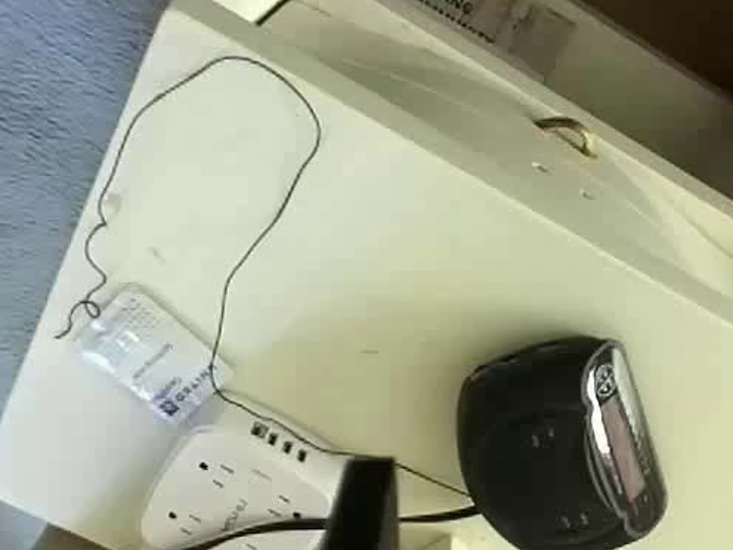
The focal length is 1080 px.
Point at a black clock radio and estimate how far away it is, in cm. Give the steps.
Position in the image: (560, 466)
Edge pixels: (465, 478), (644, 427)
Span in pixels = √((644 − 465)² + (478 − 427)²) = 186 px
True span ≈ 10.6 cm
Distance from the camera = focal length × true span / span in pixels = 1080 × 10.6 / 186 = 61.5 cm
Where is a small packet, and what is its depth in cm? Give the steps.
Position in the image: (139, 343)
Edge pixels: (99, 312), (204, 401)
Span in pixels = √((204 − 99)² + (401 − 312)²) = 138 px
True span ≈ 8.0 cm
Distance from the camera = focal length × true span / span in pixels = 1080 × 8.0 / 138 = 62.6 cm
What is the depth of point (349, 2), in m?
0.717
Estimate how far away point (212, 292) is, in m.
0.623
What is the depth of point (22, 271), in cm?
142.4
